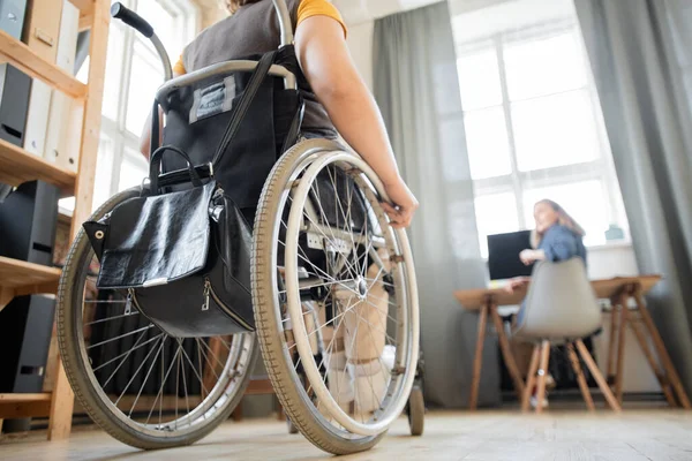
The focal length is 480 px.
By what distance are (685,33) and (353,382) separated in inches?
119

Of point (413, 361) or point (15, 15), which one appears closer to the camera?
point (413, 361)

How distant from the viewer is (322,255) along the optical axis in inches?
39.4

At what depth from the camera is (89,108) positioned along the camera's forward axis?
1.56 metres

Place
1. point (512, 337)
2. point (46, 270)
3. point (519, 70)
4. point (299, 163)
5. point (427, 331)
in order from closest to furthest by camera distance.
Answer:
point (299, 163) < point (46, 270) < point (512, 337) < point (427, 331) < point (519, 70)

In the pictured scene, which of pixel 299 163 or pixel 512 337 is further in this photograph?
pixel 512 337

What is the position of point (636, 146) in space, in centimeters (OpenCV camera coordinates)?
(169, -49, 278)

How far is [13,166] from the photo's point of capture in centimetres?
140

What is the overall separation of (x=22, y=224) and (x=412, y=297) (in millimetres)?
1103

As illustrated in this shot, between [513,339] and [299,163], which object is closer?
[299,163]

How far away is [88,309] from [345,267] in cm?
135

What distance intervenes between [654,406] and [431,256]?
4.68 feet

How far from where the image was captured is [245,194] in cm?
86

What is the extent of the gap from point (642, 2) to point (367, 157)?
2.95 meters

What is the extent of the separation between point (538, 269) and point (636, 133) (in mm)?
1183

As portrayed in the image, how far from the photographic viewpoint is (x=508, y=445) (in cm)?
93

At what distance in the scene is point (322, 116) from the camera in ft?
3.47

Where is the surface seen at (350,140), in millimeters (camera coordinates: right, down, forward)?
(8, -187, 985)

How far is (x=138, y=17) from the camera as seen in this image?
102 centimetres

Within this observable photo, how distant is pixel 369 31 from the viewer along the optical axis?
12.4 feet

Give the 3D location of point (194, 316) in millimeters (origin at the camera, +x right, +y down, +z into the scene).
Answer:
(-260, 147, 816)

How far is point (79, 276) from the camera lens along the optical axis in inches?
35.4

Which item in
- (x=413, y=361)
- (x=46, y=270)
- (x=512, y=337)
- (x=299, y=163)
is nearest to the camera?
(x=299, y=163)
